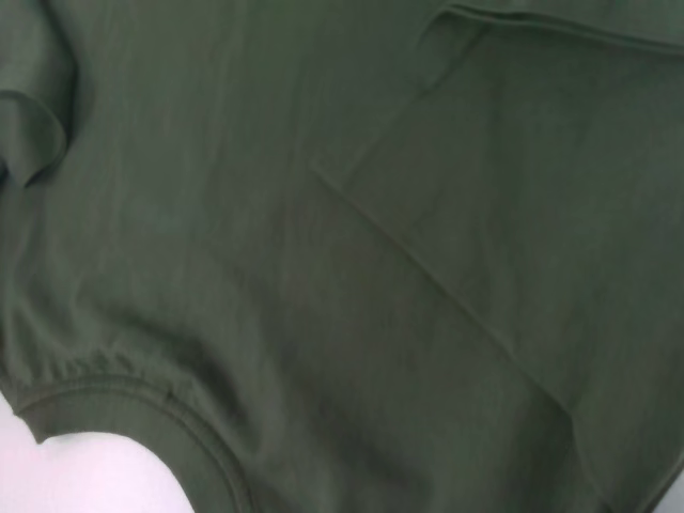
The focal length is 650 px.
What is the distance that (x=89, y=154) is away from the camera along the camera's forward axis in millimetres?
366

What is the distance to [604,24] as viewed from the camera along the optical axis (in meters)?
0.215

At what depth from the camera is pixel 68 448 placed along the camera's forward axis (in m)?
0.329

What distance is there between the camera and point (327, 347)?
254 millimetres

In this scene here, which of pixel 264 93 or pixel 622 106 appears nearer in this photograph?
pixel 622 106

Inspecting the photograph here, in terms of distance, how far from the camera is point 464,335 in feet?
0.737

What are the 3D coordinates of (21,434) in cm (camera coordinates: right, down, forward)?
(-17.8, 9.7, 35.7)

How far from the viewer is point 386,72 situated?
0.264m

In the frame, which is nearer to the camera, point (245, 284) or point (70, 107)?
point (245, 284)

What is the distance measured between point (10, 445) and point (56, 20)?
259 millimetres

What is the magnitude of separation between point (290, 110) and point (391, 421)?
0.144 m

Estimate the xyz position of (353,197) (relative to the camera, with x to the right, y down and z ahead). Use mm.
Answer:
(2, -24, 261)

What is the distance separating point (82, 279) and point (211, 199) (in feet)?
0.309

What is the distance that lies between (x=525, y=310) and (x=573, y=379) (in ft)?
0.086

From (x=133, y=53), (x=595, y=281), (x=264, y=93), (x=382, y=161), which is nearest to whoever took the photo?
(x=595, y=281)

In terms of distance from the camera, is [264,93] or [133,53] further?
[133,53]

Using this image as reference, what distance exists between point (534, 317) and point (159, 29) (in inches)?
10.24

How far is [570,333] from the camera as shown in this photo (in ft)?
0.674

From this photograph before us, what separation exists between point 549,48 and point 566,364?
0.357 feet

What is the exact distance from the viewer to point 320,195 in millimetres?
270

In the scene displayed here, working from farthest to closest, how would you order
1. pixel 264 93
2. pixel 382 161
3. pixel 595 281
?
pixel 264 93 → pixel 382 161 → pixel 595 281

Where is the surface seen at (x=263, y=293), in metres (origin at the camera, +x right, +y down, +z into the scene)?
(-0.037, 0.015, 0.277)

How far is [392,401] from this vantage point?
234 mm
